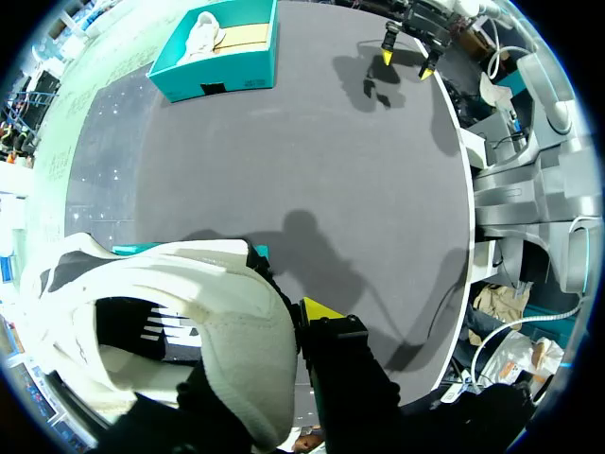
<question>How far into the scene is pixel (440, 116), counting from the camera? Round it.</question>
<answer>About 0.46 m.</answer>
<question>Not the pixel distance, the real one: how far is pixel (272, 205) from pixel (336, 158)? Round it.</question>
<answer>I get 0.18 m.</answer>
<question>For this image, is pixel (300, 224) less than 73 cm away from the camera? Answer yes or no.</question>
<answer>Yes.</answer>
